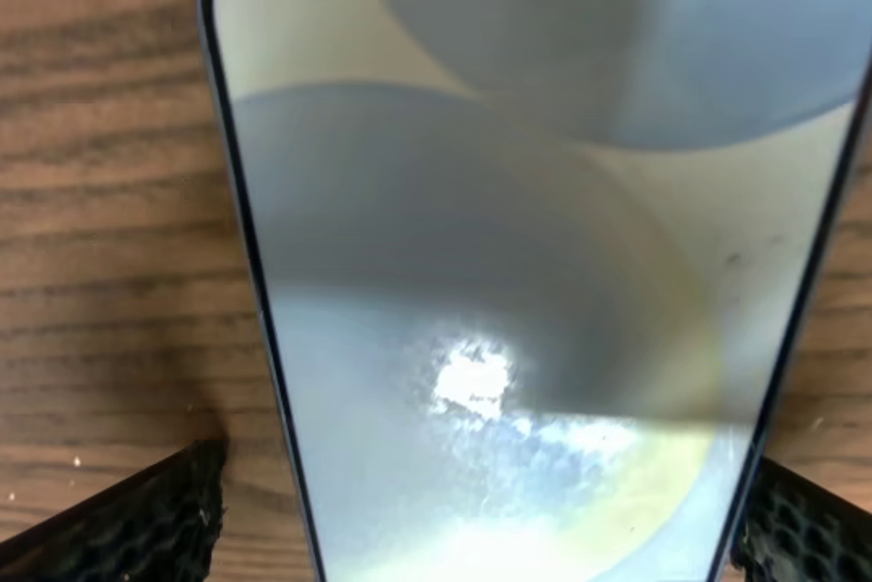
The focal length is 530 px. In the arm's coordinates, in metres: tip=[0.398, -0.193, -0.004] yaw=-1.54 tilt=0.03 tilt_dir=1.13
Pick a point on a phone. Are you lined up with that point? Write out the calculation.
Phone: pixel (540, 172)
Spot straight below the gripper: (477, 477)
Gap right in the image ~ 0.009 m
Gap up in the image ~ 0.056 m
Image right, in the arm's axes = (cos(yaw), sin(yaw)) = (cos(-1.54), sin(-1.54)) = (0.031, -1.000)
Image up, in the arm's axes = (-sin(yaw), cos(yaw)) = (1.000, 0.031)
Move = gap right * image right + gap up * image up = 0.009 * (0.031, -1.000) + 0.056 * (1.000, 0.031) = (0.056, -0.007) m
Goal = tip + move = (0.398, -0.193) + (0.056, -0.007) = (0.454, -0.200) m
Distance to move = sqrt(0.056**2 + (-0.007)**2) = 0.056 m
Lined up (within 0.02 m)? 0.056 >= 0.02, so no
